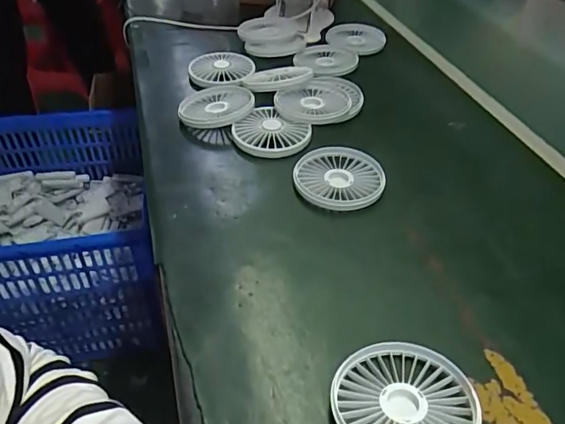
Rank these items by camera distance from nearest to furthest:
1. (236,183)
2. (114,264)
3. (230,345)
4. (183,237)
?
(230,345) → (183,237) → (236,183) → (114,264)

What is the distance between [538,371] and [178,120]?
42.0cm

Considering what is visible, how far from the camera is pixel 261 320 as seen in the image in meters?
0.36

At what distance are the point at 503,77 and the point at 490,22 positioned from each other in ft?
0.68

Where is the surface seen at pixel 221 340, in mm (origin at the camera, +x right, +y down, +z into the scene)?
(-44, 93, 346)

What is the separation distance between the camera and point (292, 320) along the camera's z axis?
359 millimetres

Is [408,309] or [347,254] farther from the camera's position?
[347,254]

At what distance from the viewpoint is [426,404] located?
0.970 feet

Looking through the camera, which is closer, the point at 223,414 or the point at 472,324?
the point at 223,414

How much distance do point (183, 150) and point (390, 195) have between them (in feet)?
0.71

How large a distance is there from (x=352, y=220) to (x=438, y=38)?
3.374ft

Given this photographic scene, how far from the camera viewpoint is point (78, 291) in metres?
0.95

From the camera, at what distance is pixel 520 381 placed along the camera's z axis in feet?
1.07

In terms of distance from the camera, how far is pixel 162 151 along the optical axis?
47.3 centimetres

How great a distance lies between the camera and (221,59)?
0.64 m

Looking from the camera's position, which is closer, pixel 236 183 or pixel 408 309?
pixel 408 309

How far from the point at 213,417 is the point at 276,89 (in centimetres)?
38.6

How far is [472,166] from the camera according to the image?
0.48 metres

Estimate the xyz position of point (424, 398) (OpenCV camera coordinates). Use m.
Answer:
(0.090, 0.117, 0.300)

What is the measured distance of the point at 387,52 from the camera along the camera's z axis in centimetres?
72.9

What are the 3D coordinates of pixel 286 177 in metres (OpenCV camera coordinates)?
(0.004, -0.035, 0.487)

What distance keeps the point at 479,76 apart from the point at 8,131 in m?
1.25

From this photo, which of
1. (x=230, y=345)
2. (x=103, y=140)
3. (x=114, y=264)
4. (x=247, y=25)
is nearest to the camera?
(x=230, y=345)
